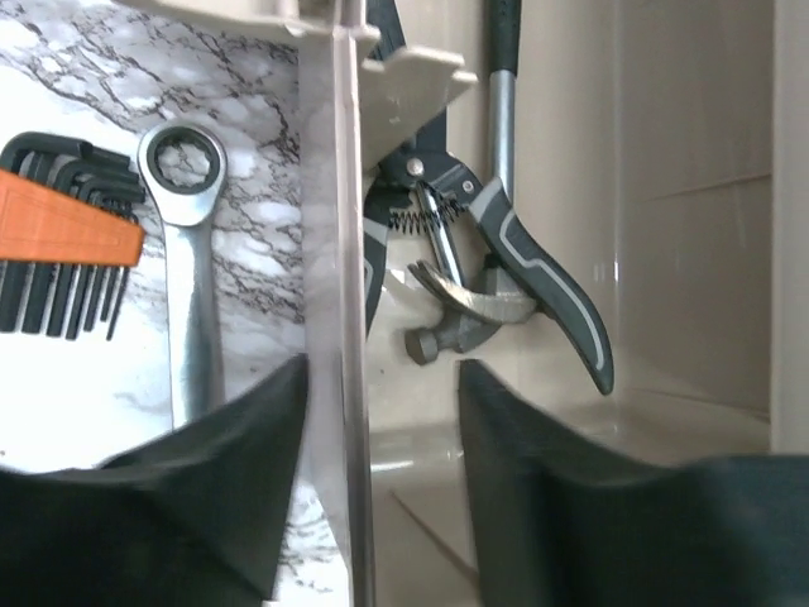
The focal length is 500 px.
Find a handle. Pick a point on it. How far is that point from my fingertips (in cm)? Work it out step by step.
Where the fingertips would meet: at (386, 372), depth: about 14.9 cm
Handle: at (529, 264), depth: about 21.3 cm
Ahead = object depth - fingertip depth = 21.3 - 14.9 = 6.4 cm
Right of the fingertips: about 5.8 cm
Down from the fingertips: about -3.8 cm
Straight-line distance = sqrt(ahead^2 + right^2 + down^2) = sqrt(6.4^2 + 5.8^2 + (-3.8)^2) = 9.4 cm
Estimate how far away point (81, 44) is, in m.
0.183
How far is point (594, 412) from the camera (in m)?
0.282
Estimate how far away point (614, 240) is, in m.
0.290
